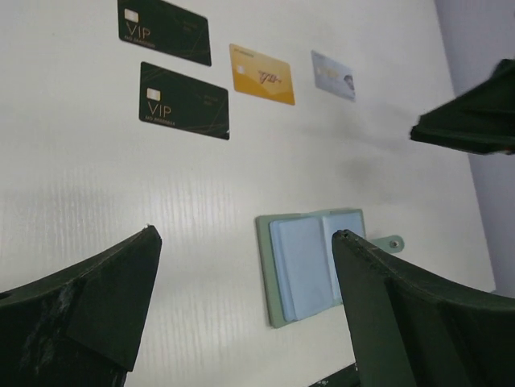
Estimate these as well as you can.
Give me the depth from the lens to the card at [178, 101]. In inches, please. Estimated at 10.8 in.
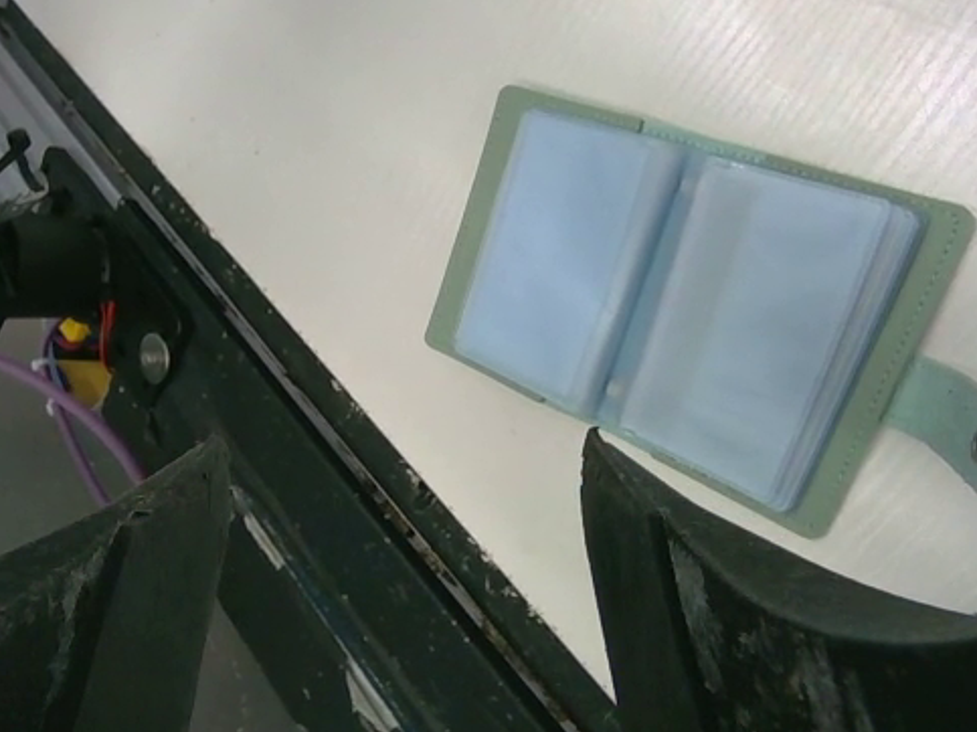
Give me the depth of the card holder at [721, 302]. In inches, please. Estimated at 9.6 in.
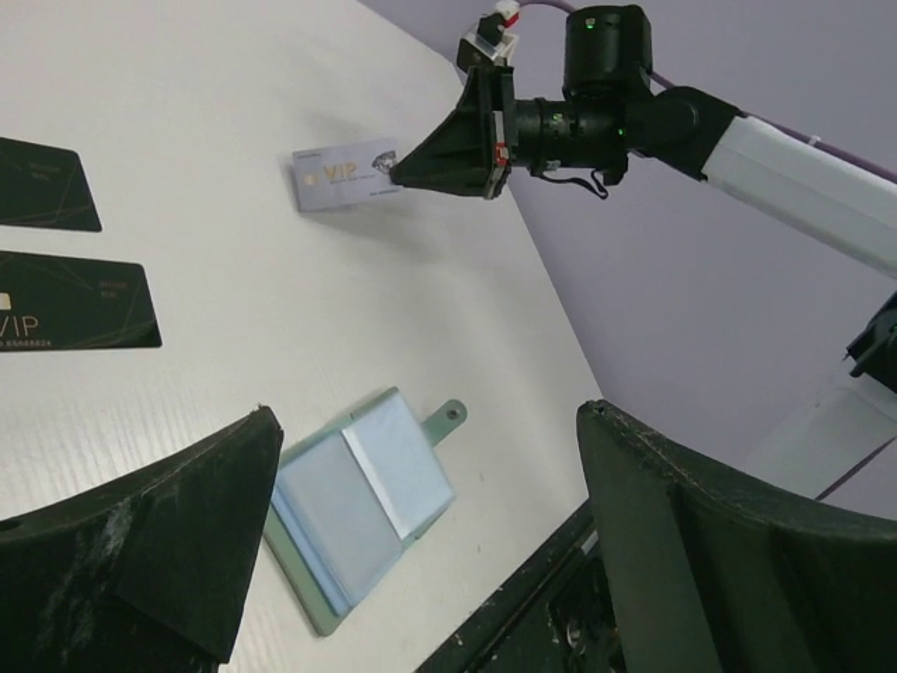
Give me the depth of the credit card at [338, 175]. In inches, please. Estimated at 18.2 in.
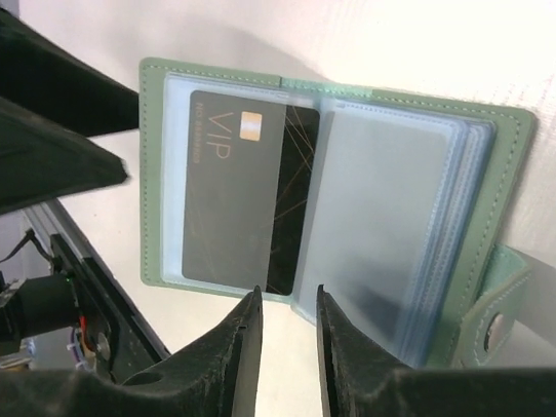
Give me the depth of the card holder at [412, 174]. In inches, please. Estimated at 5.4 in.
